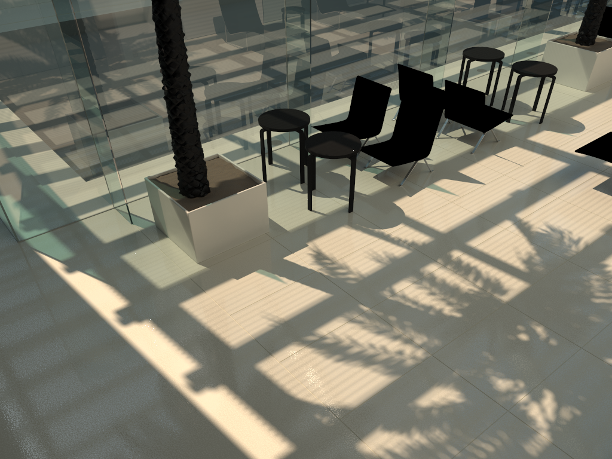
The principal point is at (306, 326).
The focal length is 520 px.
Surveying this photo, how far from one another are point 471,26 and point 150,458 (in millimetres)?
9098

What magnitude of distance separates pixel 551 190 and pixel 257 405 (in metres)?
5.10

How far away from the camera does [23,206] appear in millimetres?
5968

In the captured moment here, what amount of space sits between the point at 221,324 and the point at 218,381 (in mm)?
732

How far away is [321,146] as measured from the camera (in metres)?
6.19

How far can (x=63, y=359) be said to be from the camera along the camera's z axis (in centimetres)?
478

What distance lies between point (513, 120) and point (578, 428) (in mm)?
6221

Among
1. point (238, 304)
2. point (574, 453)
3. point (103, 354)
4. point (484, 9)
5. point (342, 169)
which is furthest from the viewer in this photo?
point (484, 9)

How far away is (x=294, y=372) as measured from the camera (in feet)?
15.2

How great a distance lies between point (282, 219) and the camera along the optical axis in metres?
6.46

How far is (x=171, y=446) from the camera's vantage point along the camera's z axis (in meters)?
4.10

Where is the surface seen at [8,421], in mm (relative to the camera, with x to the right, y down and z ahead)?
(-2446, 778, 4286)

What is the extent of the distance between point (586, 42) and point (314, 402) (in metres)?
9.19

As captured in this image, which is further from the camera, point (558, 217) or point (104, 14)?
point (558, 217)

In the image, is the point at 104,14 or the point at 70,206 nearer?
the point at 104,14

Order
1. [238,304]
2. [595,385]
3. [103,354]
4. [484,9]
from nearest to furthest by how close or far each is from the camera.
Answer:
[595,385], [103,354], [238,304], [484,9]

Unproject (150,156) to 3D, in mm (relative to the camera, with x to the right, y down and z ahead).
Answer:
(-1980, -2164, 6626)

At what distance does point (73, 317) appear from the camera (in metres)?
5.19

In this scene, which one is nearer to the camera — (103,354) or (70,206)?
(103,354)

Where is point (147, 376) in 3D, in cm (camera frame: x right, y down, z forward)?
(-141, 44, 463)

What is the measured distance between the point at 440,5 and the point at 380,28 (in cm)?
109

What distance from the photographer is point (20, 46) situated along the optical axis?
5.13 metres

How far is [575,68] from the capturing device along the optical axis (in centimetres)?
944
